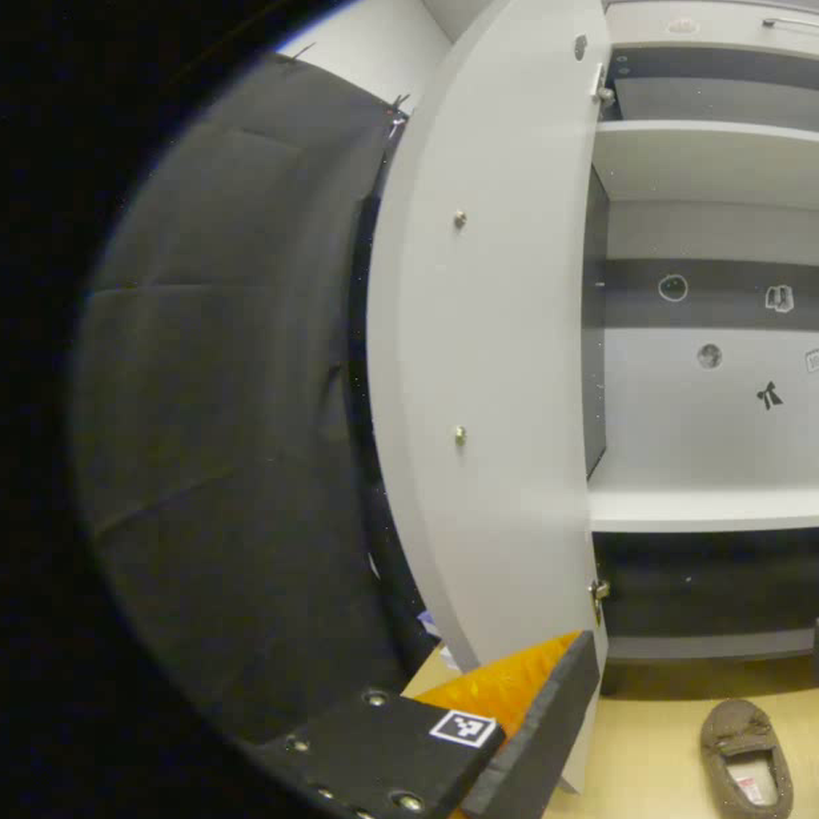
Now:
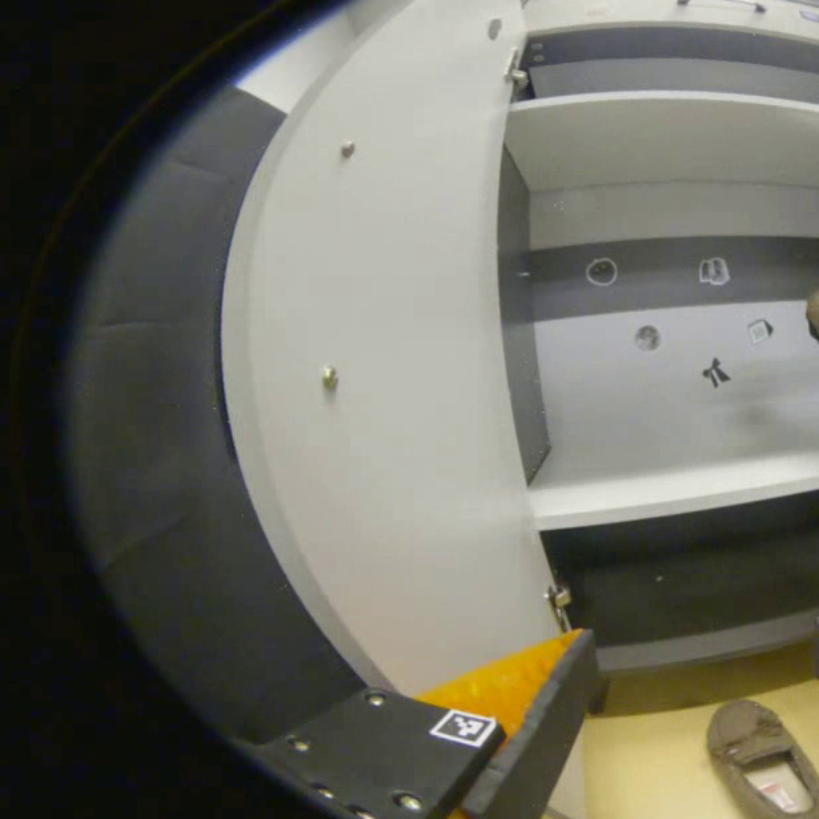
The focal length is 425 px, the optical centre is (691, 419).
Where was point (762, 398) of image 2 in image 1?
[810, 426]
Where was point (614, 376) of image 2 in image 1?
[674, 388]
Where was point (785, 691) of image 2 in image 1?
[778, 696]
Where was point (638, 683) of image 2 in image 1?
[650, 673]
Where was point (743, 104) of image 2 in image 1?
out of view
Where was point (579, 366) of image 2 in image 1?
[643, 377]
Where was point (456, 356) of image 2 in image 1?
[544, 385]
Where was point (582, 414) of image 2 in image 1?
[639, 421]
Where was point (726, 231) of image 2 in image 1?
[795, 259]
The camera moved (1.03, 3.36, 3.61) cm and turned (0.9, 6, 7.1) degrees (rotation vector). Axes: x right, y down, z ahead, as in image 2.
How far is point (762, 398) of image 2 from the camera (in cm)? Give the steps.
Match in image 1: (810, 426)
Lens distortion: small
Without the rotation = (810, 426) rotated by (-0.9, -6, -7.1) degrees = (764, 421)
Disparity in y = 421 - 398 = 23 px
Pixels from centre = 421 - 419 = 2 px
Depth = (focal length · move down - pixels from centre · move ahead) / disparity = (425 · 3.36 - 2 · 3.61) / 23 = (1428 - 7.22) / 23 = 1420.78 / 23 = 61.8 cm
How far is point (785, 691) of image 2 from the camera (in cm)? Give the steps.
Match in image 1: (778, 696)
Lens distortion: too large to triangulate
Estimated depth ≈ 38.9 cm
